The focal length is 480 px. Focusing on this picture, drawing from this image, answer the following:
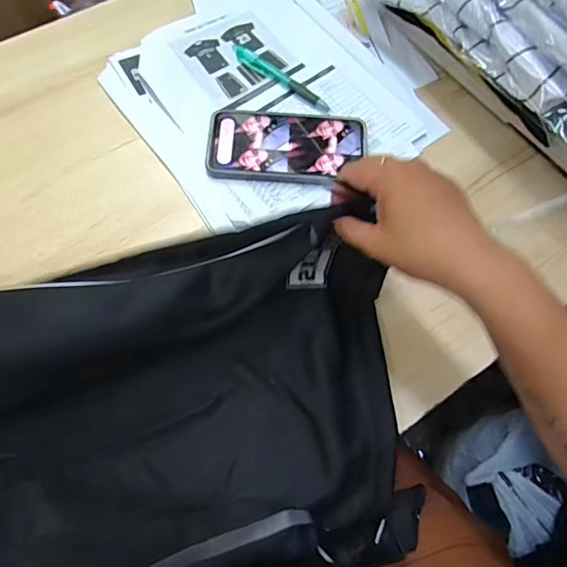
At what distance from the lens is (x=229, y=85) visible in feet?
1.793

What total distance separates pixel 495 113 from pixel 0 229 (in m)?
0.535

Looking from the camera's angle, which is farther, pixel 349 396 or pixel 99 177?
pixel 99 177

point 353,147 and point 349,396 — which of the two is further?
point 353,147

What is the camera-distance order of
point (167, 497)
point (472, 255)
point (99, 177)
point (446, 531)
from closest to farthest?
1. point (472, 255)
2. point (167, 497)
3. point (446, 531)
4. point (99, 177)

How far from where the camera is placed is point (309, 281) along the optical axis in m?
0.443

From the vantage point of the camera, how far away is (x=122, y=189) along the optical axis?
497 mm

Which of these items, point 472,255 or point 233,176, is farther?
point 233,176

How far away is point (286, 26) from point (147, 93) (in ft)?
0.630

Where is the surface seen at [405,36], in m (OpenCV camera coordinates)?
(0.150, -0.303, 0.594)

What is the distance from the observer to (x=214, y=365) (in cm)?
42.9

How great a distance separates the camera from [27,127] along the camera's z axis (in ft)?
1.755

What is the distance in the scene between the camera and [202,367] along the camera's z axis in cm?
42.9

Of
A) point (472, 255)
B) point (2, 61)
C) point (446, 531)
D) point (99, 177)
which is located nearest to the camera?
point (472, 255)

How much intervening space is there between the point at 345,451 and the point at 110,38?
544mm

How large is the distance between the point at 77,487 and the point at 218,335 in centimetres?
16.4

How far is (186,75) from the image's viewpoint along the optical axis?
0.539 m

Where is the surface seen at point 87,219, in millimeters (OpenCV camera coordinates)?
(-195, -64, 481)

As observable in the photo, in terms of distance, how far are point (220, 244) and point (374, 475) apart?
9.08 inches

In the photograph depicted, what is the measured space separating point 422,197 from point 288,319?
17.9cm

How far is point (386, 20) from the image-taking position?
1.977 feet

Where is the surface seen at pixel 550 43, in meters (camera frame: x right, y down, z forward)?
(0.238, -0.214, 0.432)

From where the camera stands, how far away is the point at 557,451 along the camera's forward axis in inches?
12.94
